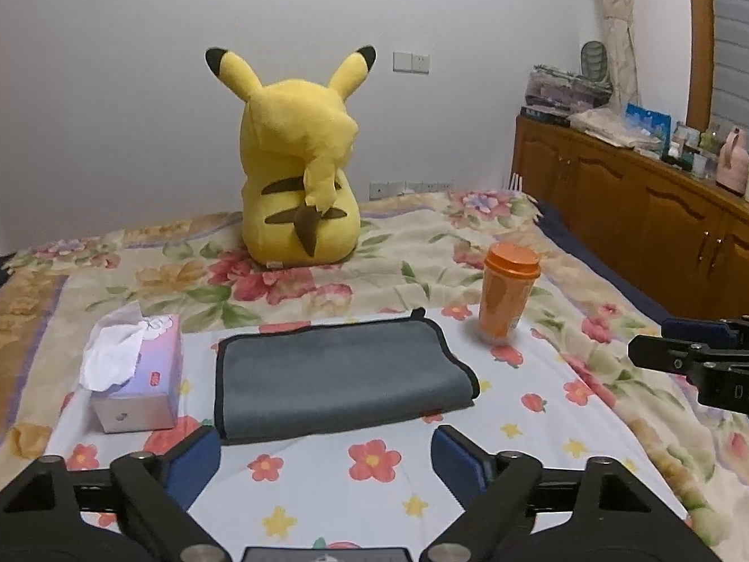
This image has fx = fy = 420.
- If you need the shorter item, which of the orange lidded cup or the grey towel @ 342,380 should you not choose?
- the grey towel
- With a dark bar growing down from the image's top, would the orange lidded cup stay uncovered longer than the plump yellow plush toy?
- yes
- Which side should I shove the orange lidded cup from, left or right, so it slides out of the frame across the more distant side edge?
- right
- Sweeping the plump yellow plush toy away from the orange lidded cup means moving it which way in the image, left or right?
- left
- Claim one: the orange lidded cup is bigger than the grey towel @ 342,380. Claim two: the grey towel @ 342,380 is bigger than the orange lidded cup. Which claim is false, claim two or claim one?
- claim one
